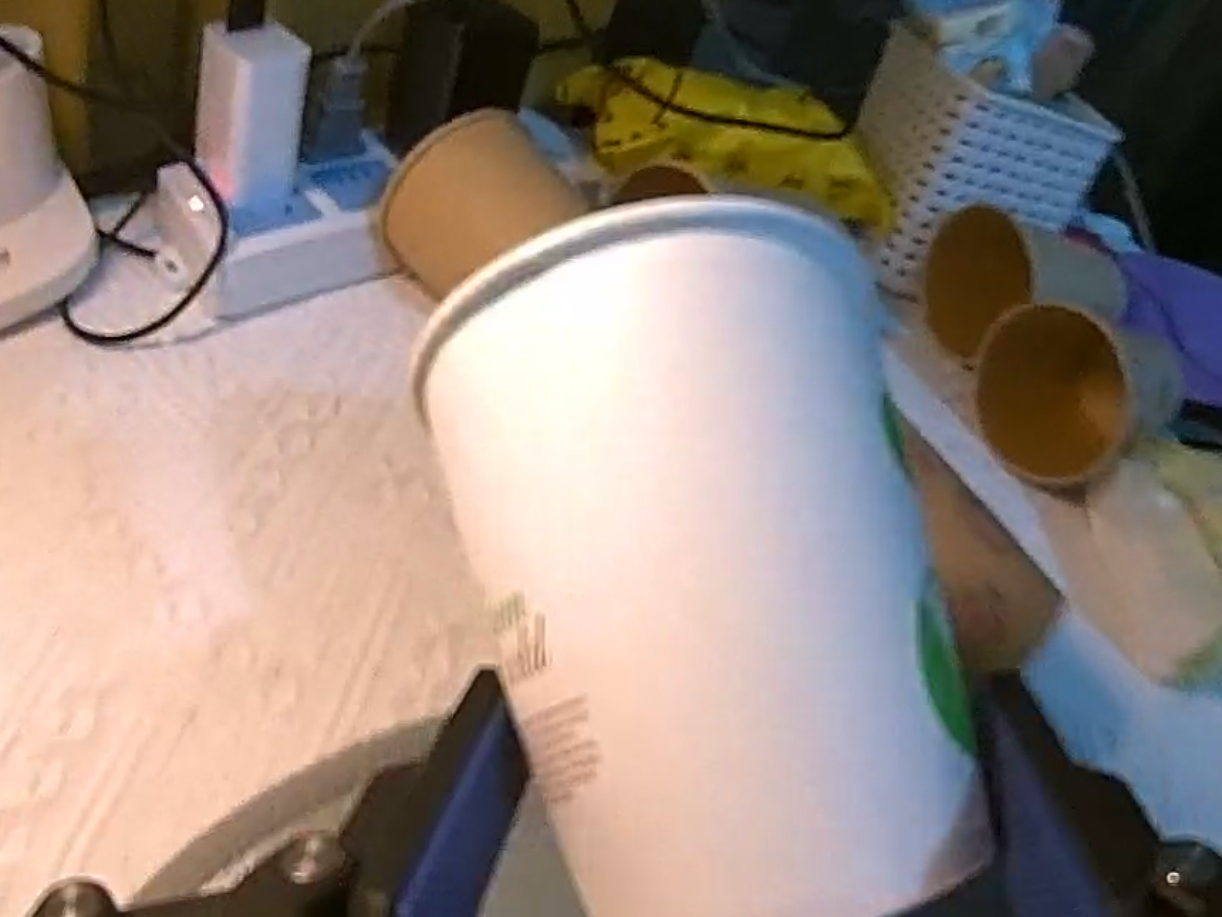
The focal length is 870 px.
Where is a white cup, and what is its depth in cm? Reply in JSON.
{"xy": [691, 549], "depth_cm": 9.2}
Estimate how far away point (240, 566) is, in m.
0.199
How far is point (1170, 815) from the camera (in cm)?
24.1
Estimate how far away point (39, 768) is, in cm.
13.8
